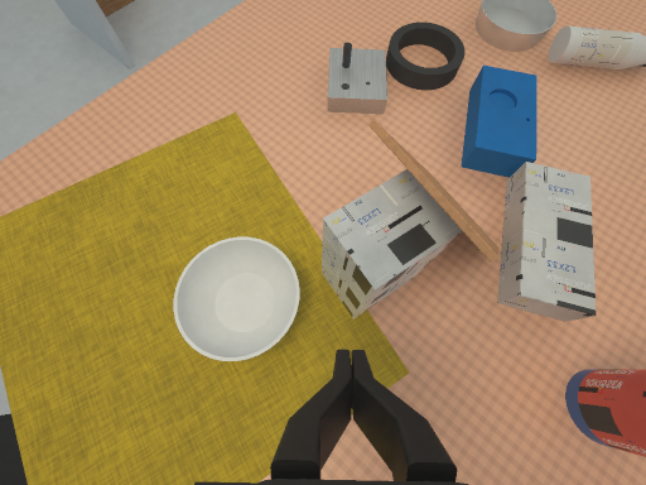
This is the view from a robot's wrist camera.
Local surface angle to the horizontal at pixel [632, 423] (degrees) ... 90 deg
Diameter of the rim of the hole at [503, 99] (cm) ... 3.3cm
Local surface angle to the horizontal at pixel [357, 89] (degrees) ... 0 deg
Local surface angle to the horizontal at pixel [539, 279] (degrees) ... 0 deg
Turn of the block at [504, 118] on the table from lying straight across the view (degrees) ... 75 deg
